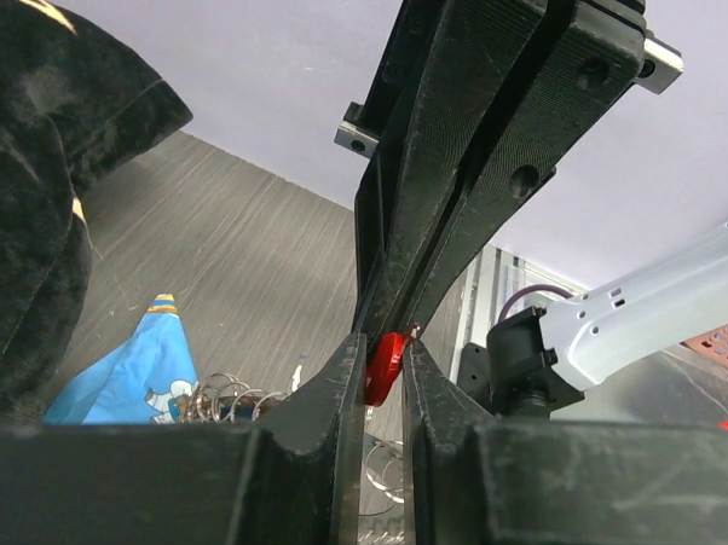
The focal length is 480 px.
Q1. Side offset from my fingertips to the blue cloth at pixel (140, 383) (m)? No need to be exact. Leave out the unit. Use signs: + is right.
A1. -0.20

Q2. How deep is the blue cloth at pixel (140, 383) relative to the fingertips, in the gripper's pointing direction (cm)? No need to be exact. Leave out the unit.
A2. 11

